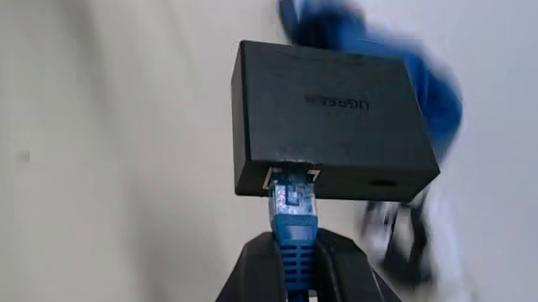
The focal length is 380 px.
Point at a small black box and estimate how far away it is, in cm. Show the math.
Position in the image: (334, 116)
Edge pixels: (332, 198), (337, 53)
Apparent size = √((337 - 332)² + (198 - 53)²) = 145 px
Real size ≈ 4.3 cm
Distance = focal length × real size / apparent size = 380 × 4.3 / 145 = 11.3 cm
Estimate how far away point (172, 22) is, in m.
0.289
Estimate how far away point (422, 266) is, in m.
0.389
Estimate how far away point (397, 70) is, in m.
0.115
